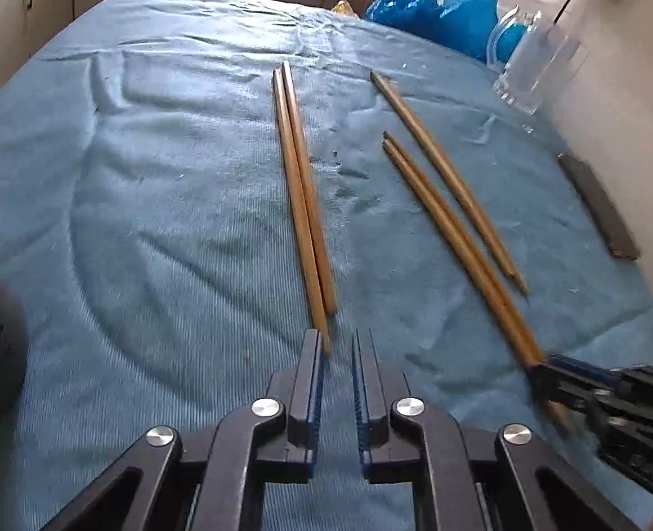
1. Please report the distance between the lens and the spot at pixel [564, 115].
about 51.4 cm
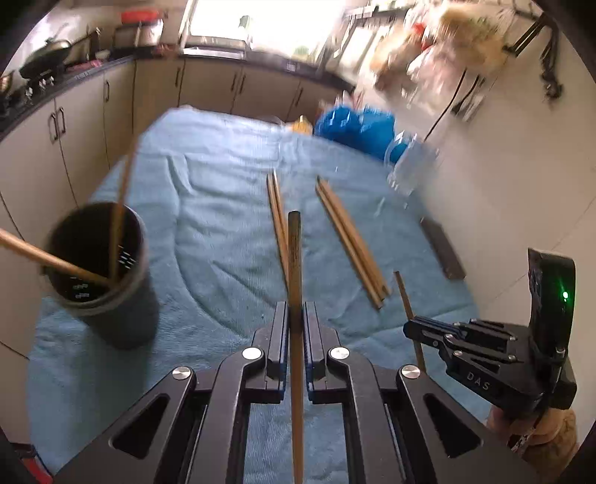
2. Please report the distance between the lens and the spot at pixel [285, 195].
about 35.6 cm
